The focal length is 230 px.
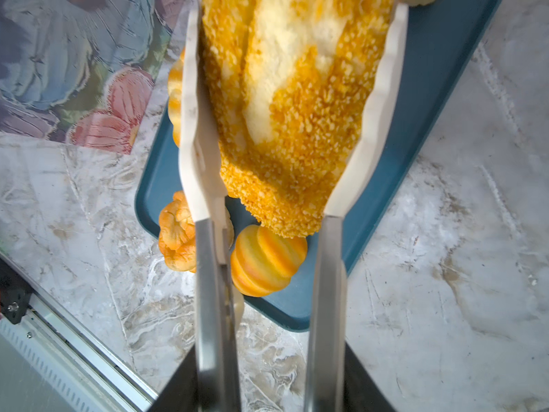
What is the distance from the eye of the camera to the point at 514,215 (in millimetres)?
210

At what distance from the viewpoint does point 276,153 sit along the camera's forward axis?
0.107 m

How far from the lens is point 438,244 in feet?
0.742

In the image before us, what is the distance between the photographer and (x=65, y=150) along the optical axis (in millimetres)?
344

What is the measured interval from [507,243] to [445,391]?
14.7cm

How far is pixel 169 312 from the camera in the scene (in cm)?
31.2

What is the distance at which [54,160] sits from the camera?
35.1cm

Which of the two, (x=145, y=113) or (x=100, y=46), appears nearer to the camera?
(x=100, y=46)

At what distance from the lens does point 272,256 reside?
0.219 metres

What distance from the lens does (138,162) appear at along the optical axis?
1.019 feet

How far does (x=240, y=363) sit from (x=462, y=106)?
1.155 feet

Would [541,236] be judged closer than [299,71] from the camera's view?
No

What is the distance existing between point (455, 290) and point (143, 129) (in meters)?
0.398

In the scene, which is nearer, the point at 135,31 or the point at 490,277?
the point at 490,277

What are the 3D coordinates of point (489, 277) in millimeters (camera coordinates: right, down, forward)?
(199, 62, 217)

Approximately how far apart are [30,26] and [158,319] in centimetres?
31.4

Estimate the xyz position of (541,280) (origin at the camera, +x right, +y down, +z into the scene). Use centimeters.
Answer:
(23.6, 6.1, 20.8)

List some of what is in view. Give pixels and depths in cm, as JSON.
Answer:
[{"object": "seeded loaf", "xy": [288, 143], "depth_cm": 10.3}]
